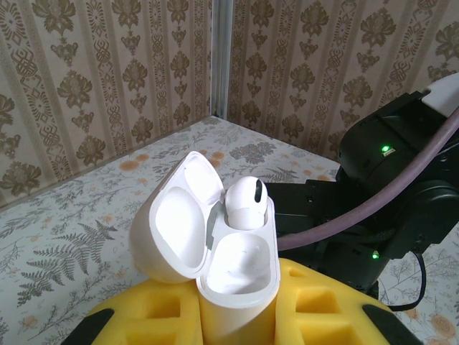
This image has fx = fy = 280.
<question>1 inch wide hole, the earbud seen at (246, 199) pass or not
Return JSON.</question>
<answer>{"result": true}</answer>
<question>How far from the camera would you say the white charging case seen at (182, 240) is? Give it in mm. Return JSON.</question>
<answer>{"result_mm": 70}</answer>
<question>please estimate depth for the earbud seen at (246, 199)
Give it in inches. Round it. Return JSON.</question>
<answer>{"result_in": 4}</answer>
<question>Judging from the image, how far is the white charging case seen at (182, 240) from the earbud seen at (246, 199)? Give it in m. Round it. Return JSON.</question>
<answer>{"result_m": 0.03}</answer>
